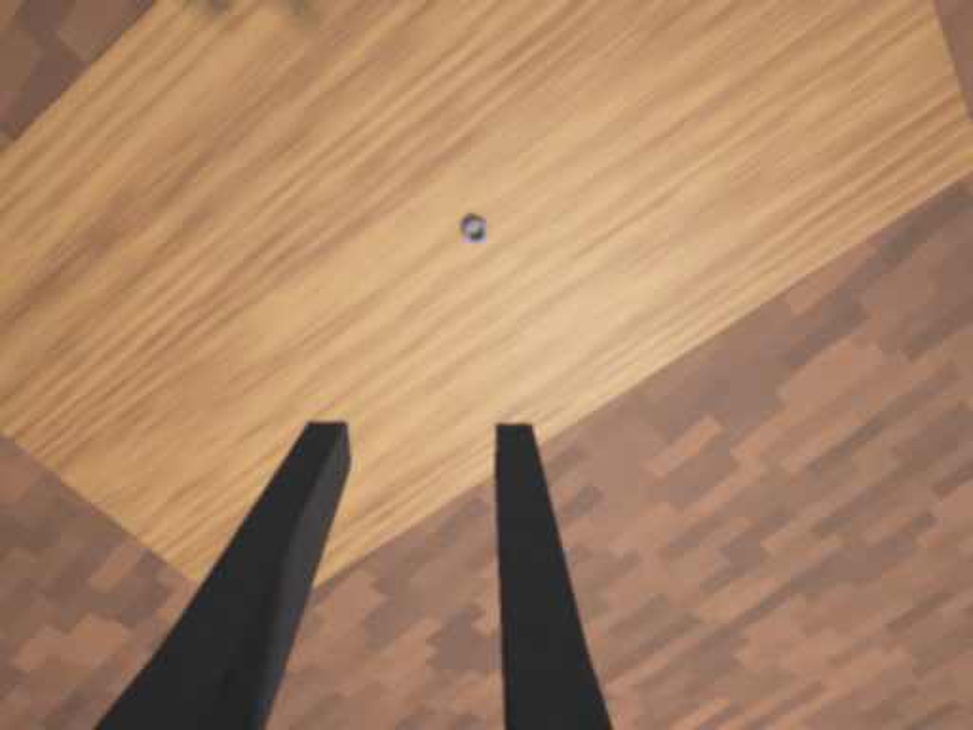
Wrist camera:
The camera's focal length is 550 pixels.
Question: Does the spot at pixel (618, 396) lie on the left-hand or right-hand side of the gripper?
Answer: right

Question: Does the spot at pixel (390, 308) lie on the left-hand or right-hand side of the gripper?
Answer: left

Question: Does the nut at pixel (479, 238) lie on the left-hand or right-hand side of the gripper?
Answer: right

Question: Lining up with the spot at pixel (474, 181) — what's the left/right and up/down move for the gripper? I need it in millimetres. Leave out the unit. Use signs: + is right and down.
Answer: +8, -21

